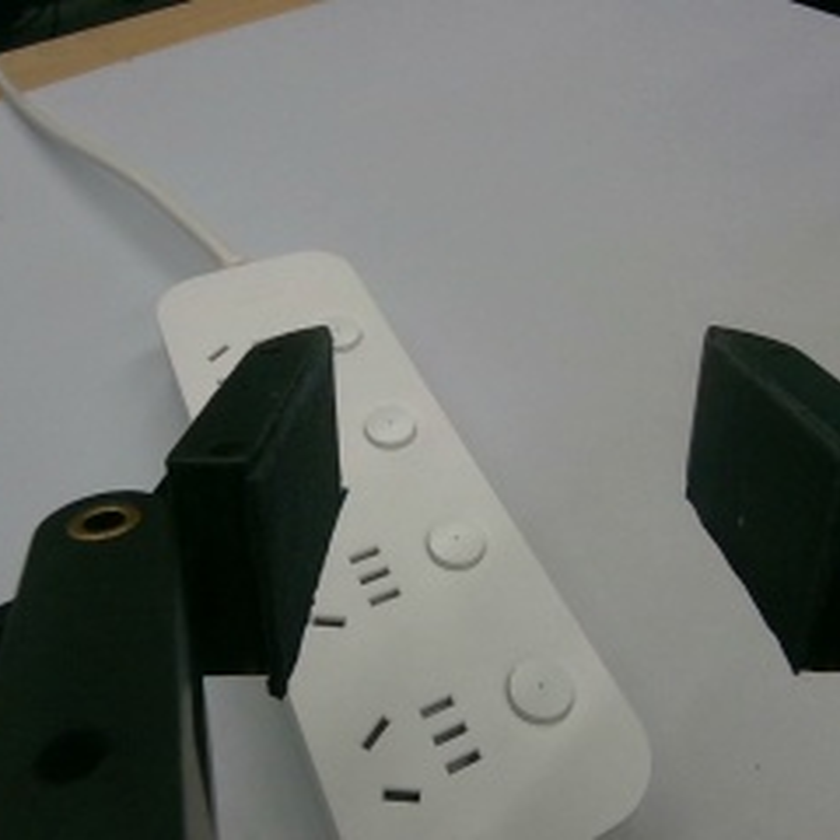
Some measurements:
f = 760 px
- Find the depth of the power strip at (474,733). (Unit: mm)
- 164 mm
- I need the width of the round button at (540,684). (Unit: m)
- 0.014 m
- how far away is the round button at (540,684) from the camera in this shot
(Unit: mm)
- 170 mm
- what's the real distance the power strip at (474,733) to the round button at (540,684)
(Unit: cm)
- 1.8 cm
